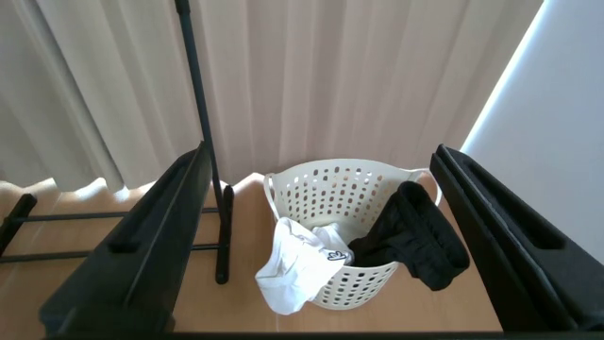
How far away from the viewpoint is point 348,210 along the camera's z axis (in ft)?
3.669

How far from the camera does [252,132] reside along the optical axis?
3.773ft

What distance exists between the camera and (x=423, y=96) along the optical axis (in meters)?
1.151

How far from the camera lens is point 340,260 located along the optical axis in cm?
68.8

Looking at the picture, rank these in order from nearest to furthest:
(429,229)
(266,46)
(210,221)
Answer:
(429,229) < (266,46) < (210,221)

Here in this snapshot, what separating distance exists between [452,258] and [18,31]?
4.095 ft

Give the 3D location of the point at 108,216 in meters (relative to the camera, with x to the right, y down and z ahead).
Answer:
(-0.742, 0.175, 1.150)

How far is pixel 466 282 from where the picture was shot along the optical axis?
1037mm

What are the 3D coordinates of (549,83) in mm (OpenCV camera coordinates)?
(796, -282, 971)

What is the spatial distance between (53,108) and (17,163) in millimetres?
296

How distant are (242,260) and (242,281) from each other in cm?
8.1

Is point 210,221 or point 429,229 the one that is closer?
point 429,229

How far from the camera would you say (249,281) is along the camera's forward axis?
100.0 cm

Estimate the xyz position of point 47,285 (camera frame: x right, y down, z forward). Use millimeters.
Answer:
(-808, 364, 949)

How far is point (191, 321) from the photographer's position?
897 mm

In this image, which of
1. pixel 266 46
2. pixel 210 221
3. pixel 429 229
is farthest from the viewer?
pixel 210 221

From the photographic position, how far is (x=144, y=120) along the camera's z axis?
40.74 inches

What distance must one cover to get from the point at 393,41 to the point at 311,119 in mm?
378

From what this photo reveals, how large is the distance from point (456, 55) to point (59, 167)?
1462 mm

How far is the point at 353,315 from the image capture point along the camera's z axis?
36.85 inches

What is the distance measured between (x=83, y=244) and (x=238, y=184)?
1.952 feet

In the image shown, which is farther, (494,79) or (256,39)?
(494,79)
